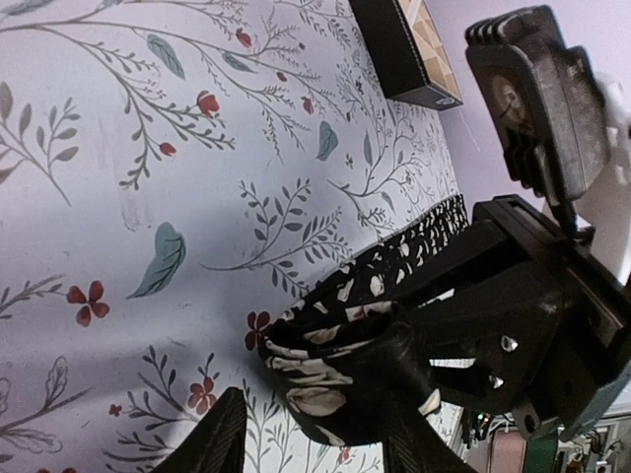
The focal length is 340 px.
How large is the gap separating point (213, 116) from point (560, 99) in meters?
0.12

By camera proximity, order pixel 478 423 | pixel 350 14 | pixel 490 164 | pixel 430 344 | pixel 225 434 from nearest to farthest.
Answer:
pixel 225 434 → pixel 430 344 → pixel 350 14 → pixel 478 423 → pixel 490 164

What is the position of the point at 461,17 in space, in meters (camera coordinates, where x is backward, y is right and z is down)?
(-0.547, 0.306, -0.440)

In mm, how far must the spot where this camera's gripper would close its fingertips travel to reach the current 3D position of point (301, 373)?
10

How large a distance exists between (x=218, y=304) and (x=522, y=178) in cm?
11.1

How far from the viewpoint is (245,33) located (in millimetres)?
151

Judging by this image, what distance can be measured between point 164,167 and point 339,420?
0.10 metres

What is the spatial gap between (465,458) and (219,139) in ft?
1.77

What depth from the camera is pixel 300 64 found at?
7.49 inches

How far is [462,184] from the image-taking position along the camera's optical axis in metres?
0.61

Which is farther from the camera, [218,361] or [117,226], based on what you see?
[218,361]

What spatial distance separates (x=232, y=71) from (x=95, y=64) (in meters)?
0.07

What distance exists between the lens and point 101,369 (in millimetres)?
76

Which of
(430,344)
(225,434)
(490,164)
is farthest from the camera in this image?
(490,164)

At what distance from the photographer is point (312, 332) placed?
104 mm

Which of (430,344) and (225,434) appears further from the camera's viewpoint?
(430,344)

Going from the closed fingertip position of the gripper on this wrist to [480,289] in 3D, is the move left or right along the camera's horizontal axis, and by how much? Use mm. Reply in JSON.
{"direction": "right", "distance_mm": 54}

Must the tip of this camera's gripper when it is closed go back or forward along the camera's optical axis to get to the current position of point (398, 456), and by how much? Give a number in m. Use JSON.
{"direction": "back", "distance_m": 0.021}

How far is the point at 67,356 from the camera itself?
0.224 ft

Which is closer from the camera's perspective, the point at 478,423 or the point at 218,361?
the point at 218,361

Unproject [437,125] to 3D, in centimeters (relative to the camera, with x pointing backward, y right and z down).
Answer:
(-52.2, 21.0, -17.9)

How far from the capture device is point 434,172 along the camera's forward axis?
1.391 ft

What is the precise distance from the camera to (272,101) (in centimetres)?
16.1

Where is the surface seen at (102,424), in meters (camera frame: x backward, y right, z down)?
(-0.071, -0.059, 0.054)

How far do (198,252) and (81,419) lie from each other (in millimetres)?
67

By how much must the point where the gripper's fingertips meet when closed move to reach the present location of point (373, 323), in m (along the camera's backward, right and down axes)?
(-0.003, 0.018, -0.024)

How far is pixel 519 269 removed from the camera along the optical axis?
0.10m
